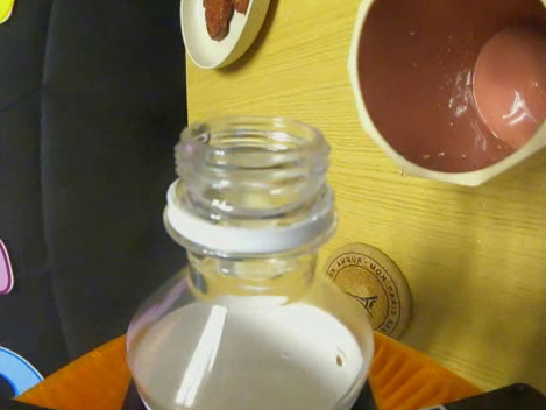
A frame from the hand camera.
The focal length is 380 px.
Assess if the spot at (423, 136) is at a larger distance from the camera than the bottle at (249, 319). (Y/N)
Y.
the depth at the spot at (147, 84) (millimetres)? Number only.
627
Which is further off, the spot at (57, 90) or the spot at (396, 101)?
spot at (57, 90)
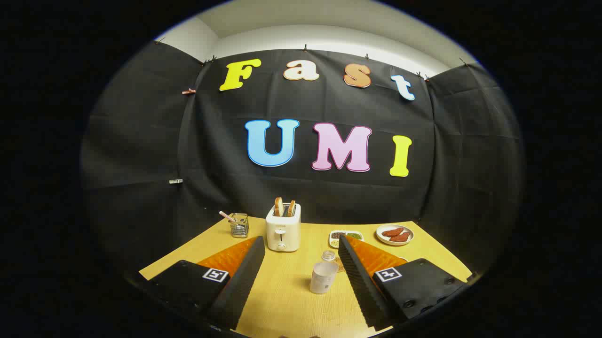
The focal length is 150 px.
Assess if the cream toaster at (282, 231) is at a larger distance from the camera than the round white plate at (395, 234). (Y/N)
N.
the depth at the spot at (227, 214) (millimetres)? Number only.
852
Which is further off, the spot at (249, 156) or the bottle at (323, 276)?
spot at (249, 156)
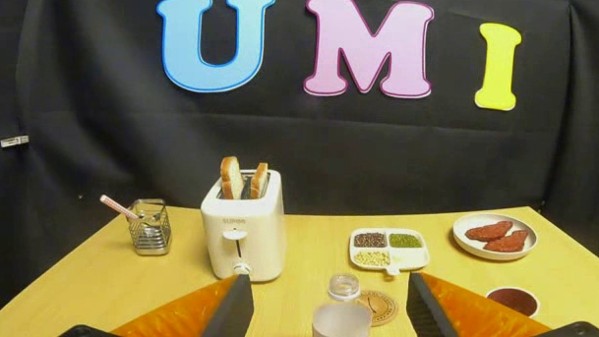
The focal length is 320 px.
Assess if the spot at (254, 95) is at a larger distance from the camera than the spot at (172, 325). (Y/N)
Y.
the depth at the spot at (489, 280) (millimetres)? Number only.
494
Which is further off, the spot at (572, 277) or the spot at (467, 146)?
spot at (467, 146)
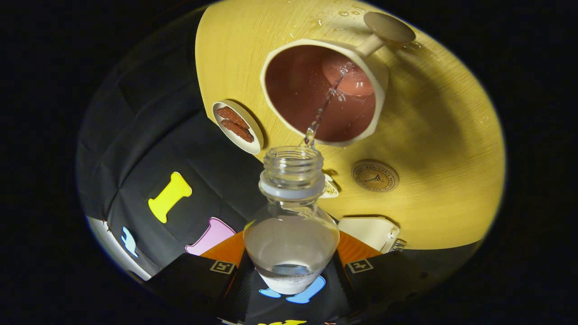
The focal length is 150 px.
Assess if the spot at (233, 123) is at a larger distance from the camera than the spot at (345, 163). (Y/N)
Y.
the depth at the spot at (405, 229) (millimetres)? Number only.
347
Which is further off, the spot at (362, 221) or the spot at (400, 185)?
spot at (362, 221)
